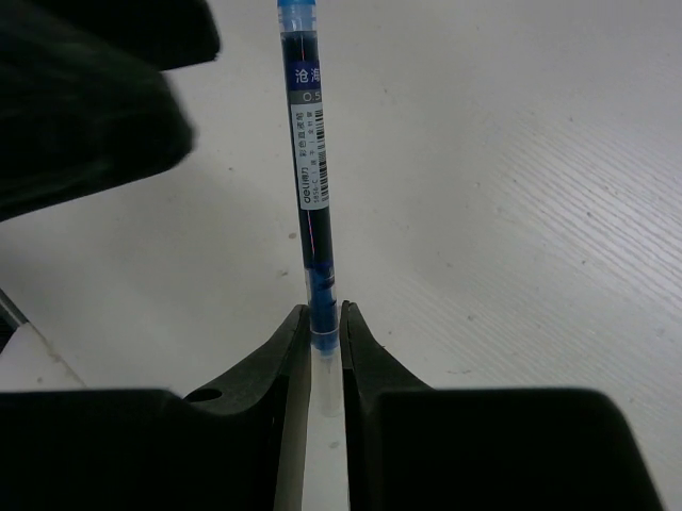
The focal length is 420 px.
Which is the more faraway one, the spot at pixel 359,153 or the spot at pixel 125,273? The spot at pixel 125,273
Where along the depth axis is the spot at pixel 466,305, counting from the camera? 10.1 inches
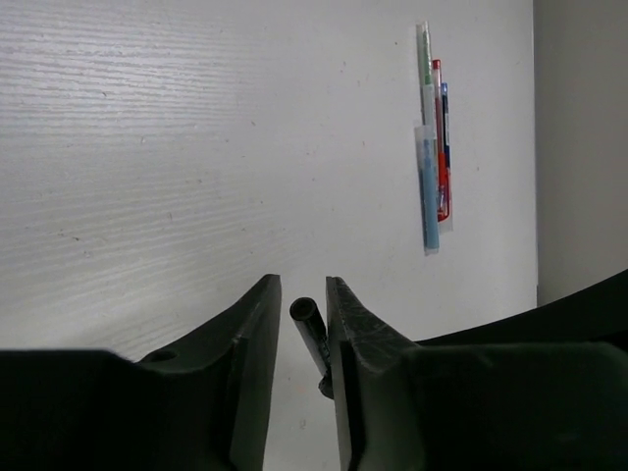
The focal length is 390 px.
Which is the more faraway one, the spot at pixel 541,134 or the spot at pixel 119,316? The spot at pixel 541,134
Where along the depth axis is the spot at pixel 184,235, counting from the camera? 8.1 inches
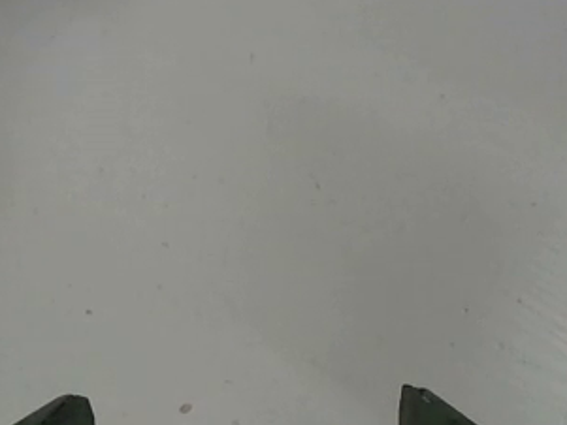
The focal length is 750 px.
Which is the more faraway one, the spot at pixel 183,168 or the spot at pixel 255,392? The spot at pixel 183,168
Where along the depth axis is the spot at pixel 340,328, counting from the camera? 12.2 inches
